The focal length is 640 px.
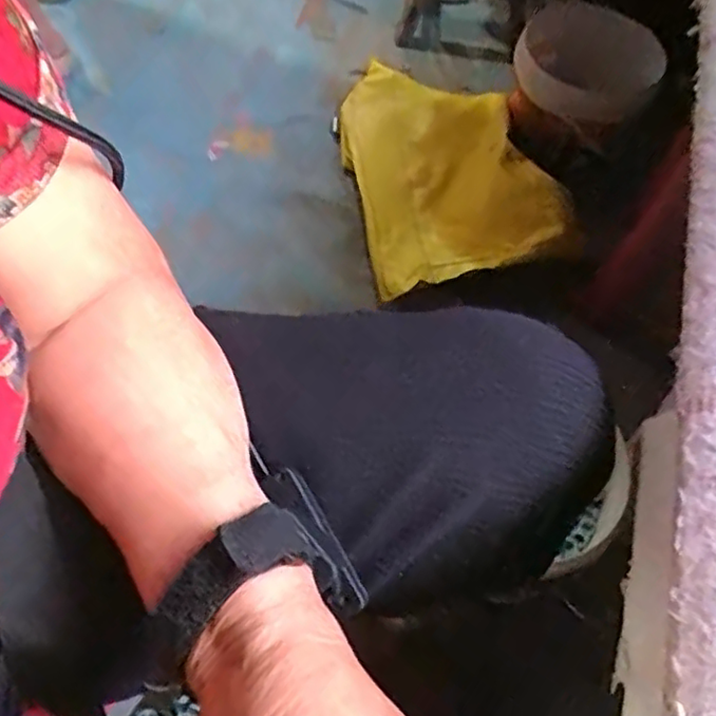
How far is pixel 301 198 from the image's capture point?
100.9 centimetres

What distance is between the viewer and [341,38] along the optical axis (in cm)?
118.6

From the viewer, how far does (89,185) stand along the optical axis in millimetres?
276

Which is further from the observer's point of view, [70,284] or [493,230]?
[493,230]

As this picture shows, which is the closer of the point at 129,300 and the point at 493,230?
the point at 129,300

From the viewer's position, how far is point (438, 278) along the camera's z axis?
0.84 metres

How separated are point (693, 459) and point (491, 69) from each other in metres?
1.01

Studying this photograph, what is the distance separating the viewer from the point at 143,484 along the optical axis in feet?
0.84

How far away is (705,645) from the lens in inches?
8.70

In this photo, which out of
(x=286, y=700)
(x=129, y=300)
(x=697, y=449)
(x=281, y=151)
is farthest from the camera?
(x=281, y=151)

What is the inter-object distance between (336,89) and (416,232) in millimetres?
365

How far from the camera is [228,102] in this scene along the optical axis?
111.5cm

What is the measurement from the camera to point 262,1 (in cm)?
121.9

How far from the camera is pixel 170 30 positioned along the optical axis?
1.19m

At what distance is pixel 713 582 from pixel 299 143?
96.3cm

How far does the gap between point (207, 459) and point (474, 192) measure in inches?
29.46

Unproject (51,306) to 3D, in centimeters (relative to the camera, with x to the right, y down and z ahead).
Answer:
(-13.5, -2.3, 28.3)

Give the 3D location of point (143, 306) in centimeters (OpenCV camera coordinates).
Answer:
(-9.8, -2.3, 29.3)

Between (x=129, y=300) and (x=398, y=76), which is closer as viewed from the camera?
(x=129, y=300)

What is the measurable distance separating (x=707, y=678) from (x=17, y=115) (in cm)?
31.1

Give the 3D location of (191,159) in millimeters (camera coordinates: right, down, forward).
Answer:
(-269, -321, 1040)

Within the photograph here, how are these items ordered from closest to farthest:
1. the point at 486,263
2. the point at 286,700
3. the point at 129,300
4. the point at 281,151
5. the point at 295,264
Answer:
the point at 286,700 < the point at 129,300 < the point at 486,263 < the point at 295,264 < the point at 281,151

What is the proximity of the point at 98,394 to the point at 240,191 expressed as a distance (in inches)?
30.93
